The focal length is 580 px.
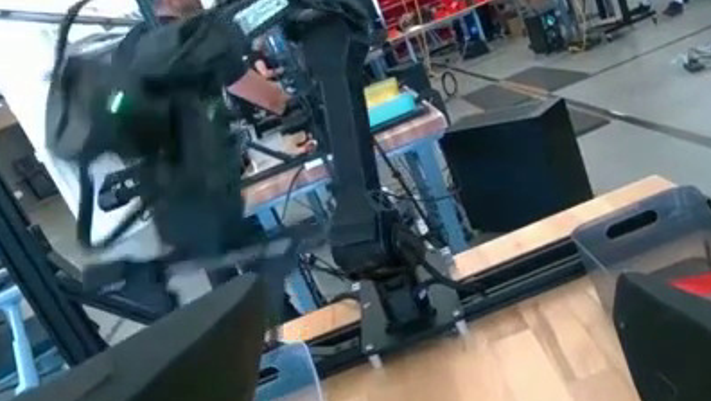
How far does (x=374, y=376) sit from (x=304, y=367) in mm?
80

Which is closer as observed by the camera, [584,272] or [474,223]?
[584,272]

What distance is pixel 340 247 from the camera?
643 millimetres

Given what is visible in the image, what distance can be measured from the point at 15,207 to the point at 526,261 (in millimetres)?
583

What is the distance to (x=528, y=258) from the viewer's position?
0.71m

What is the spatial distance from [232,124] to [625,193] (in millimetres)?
578

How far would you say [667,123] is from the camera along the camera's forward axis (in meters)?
3.25

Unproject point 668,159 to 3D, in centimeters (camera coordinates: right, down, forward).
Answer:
(157.8, -20.8, 280.4)

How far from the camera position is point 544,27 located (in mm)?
5288

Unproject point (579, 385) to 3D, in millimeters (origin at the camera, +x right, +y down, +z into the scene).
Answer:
(200, 165, 503)

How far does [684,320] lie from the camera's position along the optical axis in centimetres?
8.2

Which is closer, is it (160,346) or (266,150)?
(160,346)

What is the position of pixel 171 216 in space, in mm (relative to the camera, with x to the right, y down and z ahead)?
(-130, 11, 425)

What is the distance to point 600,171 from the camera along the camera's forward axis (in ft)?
9.88

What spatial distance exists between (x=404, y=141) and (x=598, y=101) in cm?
278.0

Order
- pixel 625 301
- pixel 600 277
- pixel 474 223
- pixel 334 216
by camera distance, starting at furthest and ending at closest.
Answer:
1. pixel 474 223
2. pixel 334 216
3. pixel 600 277
4. pixel 625 301

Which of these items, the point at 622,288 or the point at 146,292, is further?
the point at 146,292

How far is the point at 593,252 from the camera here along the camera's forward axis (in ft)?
1.98

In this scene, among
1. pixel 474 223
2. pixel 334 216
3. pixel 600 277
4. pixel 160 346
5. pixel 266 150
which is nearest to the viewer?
pixel 160 346

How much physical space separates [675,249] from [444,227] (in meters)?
1.68

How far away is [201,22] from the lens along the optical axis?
469 mm

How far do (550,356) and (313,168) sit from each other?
4.801 feet

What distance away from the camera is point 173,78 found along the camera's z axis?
1.427ft
